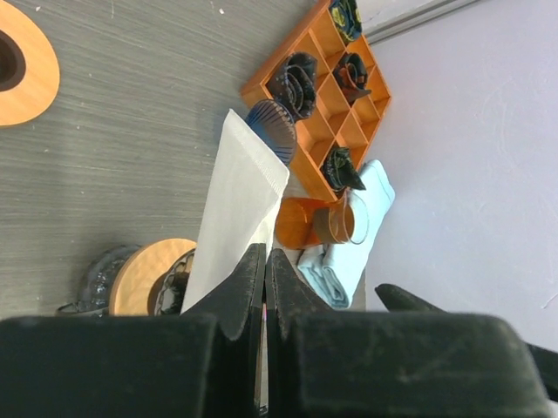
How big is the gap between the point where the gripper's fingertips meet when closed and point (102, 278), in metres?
0.282

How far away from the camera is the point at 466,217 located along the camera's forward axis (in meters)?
0.740

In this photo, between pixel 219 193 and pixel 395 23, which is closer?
pixel 219 193

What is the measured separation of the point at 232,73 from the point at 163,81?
0.125 meters

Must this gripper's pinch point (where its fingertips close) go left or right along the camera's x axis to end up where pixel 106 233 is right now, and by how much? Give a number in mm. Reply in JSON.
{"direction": "left", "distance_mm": 185}

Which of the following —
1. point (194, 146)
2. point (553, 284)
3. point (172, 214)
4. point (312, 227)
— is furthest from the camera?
point (553, 284)

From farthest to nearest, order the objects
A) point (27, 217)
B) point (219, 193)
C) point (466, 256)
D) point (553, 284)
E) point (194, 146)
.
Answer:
point (466, 256)
point (553, 284)
point (194, 146)
point (27, 217)
point (219, 193)

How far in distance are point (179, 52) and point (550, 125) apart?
2.056ft

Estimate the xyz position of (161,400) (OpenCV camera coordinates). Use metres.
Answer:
(-0.009, 0.015, 0.030)

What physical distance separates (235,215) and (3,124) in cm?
27.4

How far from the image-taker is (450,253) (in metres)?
0.756

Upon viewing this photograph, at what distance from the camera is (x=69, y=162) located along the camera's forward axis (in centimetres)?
38.9

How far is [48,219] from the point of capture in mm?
371

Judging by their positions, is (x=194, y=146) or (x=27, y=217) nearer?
(x=27, y=217)

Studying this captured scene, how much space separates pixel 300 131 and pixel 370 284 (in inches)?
15.75

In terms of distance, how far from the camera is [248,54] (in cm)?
59.5

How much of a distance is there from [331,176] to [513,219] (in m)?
0.345

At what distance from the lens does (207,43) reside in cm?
53.8

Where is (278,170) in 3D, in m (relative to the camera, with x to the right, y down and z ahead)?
(0.000, -0.017, 0.170)

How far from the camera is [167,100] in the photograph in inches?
18.99

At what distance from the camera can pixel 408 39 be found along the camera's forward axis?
32.93 inches

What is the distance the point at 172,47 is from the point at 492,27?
2.000ft

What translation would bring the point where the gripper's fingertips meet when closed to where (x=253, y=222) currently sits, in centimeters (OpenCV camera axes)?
(-0.5, -1.3, 2.5)

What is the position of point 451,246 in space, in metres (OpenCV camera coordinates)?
(0.342, 0.074, 0.756)

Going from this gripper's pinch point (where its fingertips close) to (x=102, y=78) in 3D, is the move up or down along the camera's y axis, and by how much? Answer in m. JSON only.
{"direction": "up", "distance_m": 0.167}

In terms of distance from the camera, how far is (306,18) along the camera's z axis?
0.690m

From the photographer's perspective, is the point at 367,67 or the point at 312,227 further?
the point at 367,67
